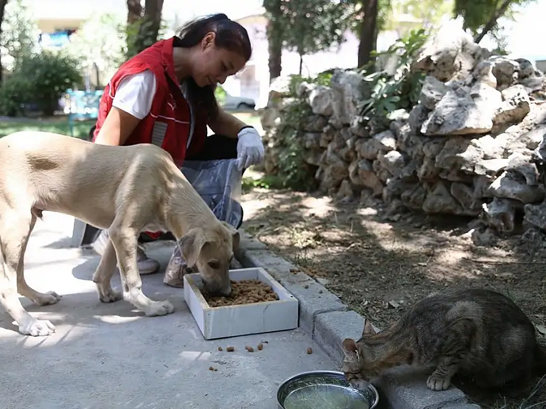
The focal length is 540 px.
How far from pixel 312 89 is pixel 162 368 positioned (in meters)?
5.18

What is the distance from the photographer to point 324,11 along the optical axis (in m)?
15.3

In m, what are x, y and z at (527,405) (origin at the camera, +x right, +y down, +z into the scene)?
(1.05, 0.83, 2.27)

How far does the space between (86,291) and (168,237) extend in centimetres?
112

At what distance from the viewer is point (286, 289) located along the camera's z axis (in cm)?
348

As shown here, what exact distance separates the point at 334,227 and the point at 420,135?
1213 mm

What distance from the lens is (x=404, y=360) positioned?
2.39 meters

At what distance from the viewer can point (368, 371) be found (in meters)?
2.39

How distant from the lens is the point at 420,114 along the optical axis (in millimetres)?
5175

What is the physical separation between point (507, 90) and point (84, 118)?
1738 cm

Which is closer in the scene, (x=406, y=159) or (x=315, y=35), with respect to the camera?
(x=406, y=159)

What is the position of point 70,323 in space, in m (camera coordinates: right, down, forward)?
(-1.23, 0.73, 3.29)

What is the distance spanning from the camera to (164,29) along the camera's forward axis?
11.0m

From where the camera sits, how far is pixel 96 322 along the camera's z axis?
3.32m

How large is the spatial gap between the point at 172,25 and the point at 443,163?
1556 centimetres

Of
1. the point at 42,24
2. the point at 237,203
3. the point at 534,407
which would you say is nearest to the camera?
the point at 534,407

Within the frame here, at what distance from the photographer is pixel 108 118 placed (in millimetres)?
3746

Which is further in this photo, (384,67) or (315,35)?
(315,35)

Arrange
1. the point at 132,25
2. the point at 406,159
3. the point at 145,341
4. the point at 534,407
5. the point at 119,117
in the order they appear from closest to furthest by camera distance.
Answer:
the point at 534,407 < the point at 145,341 < the point at 119,117 < the point at 406,159 < the point at 132,25

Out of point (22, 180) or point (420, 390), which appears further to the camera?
point (22, 180)

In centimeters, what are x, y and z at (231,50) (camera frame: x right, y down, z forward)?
(-29, -108, 378)

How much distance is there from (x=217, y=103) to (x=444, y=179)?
2199mm

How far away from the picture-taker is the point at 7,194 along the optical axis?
3.11 meters
